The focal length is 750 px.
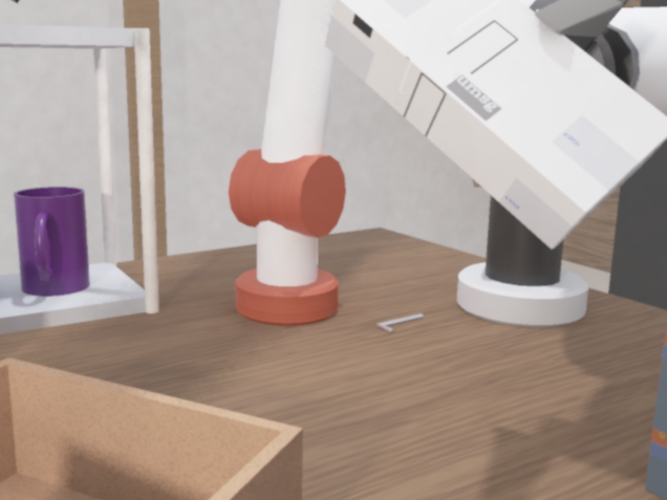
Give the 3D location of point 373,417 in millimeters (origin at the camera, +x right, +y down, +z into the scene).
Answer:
(29, 123, 550)

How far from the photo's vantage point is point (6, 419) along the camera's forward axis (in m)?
0.441

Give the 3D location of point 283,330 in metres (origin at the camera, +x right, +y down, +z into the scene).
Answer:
(-0.048, 0.078, 0.723)

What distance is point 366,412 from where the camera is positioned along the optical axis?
557 mm

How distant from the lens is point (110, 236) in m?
0.880

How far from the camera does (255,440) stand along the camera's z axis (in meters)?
0.375

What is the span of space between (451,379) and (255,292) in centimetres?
21.8

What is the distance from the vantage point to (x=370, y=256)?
1.016 meters

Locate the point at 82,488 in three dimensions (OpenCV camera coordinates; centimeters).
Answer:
(-14.8, 14.1, 43.3)

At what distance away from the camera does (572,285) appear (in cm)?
77.4

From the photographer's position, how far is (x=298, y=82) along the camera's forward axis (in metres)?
0.718

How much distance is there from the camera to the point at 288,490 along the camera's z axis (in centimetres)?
36.3

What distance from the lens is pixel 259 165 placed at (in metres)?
0.733
